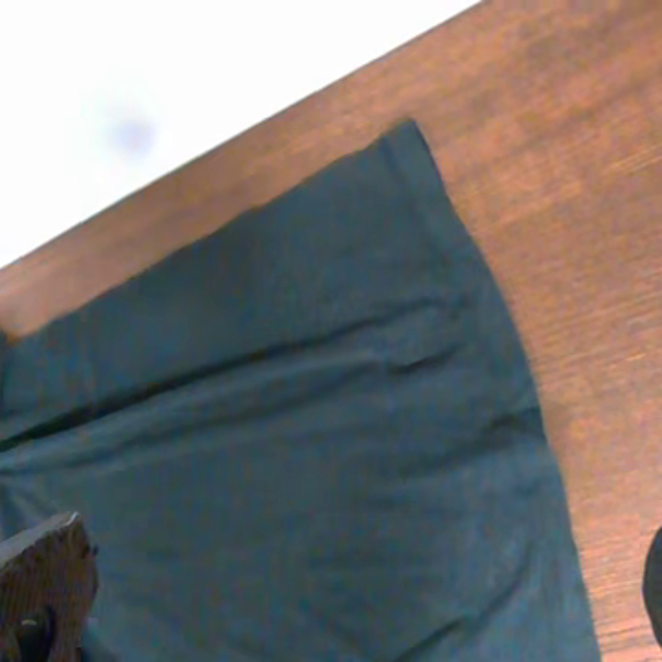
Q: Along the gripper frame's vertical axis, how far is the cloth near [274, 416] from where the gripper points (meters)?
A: down: 0.167 m
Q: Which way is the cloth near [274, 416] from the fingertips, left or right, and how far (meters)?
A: left: 0.071 m
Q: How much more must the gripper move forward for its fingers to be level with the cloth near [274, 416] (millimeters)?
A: ~296 mm
